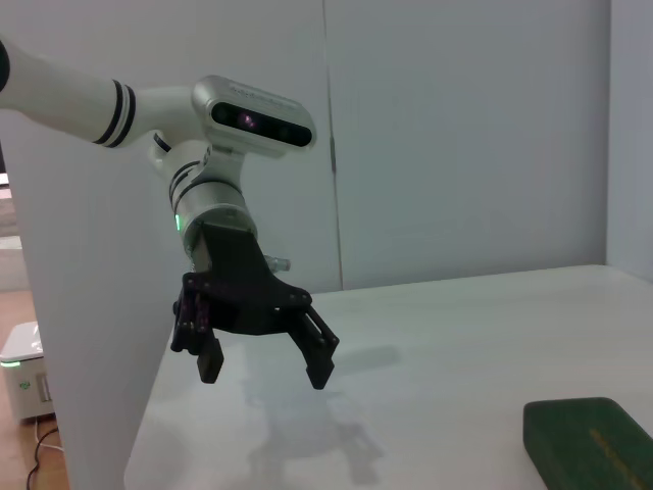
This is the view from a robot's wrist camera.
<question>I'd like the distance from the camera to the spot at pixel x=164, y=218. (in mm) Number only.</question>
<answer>758</answer>
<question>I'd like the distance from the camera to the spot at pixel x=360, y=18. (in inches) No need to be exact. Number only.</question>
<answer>29</answer>
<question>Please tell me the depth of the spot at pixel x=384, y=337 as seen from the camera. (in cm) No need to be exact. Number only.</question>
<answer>65</answer>
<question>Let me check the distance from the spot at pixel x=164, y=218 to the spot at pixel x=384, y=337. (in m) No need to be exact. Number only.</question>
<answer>0.31</answer>
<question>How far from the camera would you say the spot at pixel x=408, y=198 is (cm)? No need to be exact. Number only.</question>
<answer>81</answer>
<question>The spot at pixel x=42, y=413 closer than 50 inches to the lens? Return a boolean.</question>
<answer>False</answer>
